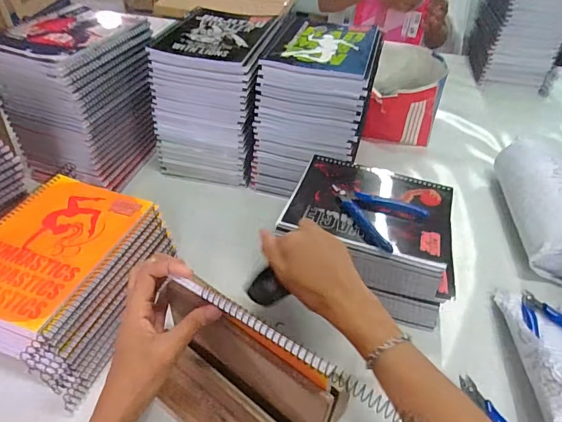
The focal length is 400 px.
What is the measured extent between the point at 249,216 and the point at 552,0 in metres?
0.80

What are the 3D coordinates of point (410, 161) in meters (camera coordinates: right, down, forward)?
(0.254, -0.097, 0.790)

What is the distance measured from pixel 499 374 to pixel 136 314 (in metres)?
0.41

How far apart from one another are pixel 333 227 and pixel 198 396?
0.801 ft

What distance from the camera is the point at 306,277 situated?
401 millimetres

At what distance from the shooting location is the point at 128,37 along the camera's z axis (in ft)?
2.01

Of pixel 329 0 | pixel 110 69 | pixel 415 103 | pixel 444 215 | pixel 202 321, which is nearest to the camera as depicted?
pixel 202 321

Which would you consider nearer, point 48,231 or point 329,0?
point 48,231

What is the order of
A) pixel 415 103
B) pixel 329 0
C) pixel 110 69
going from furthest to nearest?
pixel 329 0
pixel 415 103
pixel 110 69

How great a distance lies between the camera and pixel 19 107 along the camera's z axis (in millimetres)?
615

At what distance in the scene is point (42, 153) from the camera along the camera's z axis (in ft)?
2.20

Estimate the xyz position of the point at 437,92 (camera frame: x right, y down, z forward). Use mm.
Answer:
(289, -219, 744)

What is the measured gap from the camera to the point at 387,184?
0.54 m

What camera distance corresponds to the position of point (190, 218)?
64.9 centimetres

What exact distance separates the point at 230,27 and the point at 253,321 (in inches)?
19.38

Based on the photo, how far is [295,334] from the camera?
52.3 cm

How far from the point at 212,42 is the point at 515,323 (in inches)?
21.80

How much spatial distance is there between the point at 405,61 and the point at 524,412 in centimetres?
71.1

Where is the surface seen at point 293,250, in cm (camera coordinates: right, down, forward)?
(1.3, 4.0, 41.2)

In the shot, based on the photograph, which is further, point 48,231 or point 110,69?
point 110,69

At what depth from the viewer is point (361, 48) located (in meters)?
0.59

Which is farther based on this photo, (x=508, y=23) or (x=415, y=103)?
(x=508, y=23)

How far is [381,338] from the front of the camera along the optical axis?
35.4 centimetres
